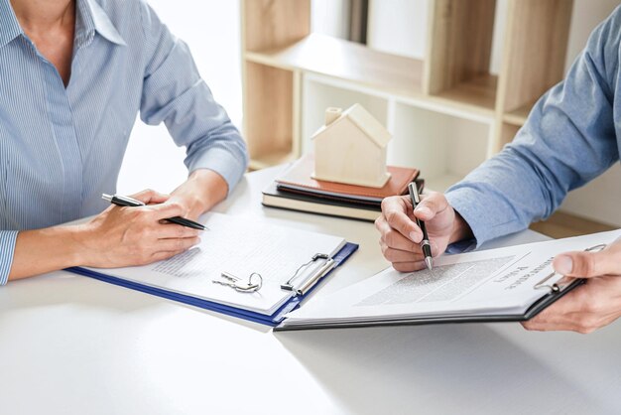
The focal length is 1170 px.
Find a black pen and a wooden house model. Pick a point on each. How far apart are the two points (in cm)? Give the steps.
Black pen: at (139, 204), depth ~ 142.2 cm
Wooden house model: at (351, 148), depth ~ 151.6 cm
Offset across the image ~ 27.1 cm
Depth offset = 151.6 - 142.2 = 9.4 cm
Distance = sqrt(offset across the image**2 + depth offset**2) = sqrt(27.1**2 + 9.4**2) = 28.7 cm
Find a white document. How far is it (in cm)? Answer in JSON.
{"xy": [237, 261], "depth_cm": 136.8}
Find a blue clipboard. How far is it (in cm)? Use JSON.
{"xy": [217, 306], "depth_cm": 128.4}
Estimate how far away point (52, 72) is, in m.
1.510
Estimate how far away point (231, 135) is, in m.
1.676
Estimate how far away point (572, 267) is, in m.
1.120
